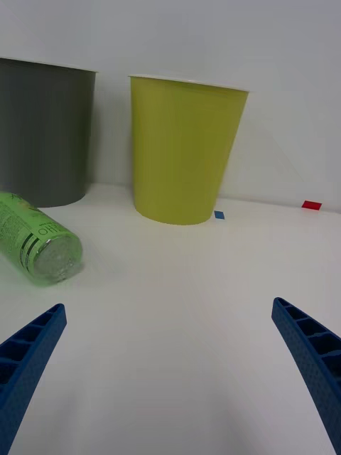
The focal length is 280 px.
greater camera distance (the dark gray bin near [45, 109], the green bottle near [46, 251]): The dark gray bin.
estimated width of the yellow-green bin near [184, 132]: 6.4 in.
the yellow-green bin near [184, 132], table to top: 8.8 in.
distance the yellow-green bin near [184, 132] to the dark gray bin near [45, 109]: 8.4 in.
